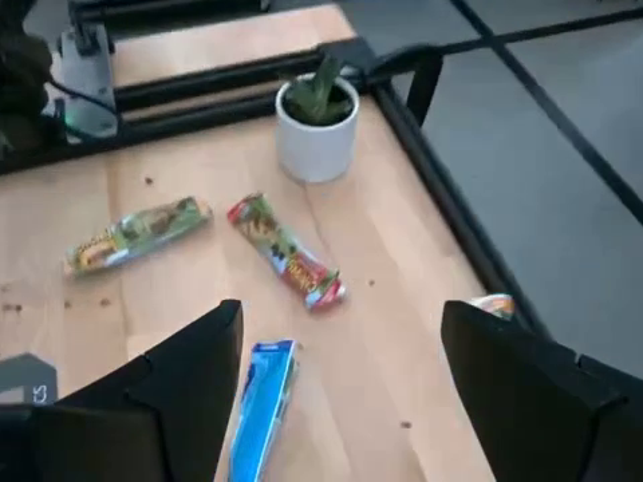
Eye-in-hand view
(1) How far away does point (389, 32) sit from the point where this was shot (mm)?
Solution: 1984
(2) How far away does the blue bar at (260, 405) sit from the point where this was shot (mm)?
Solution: 300
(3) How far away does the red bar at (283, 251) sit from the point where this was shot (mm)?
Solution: 368
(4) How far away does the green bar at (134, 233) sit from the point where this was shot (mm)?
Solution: 370
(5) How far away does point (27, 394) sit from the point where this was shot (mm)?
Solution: 316
